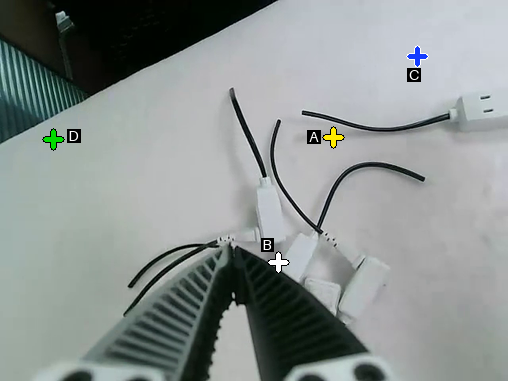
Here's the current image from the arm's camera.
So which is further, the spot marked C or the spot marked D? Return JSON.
{"answer": "spot marked D"}
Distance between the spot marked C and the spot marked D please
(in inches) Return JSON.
{"answer_in": 14.7}
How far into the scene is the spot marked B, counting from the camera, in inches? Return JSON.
{"answer_in": 11.9}
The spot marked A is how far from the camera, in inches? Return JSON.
{"answer_in": 12.3}
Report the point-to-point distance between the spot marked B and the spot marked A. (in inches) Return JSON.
{"answer_in": 4.6}
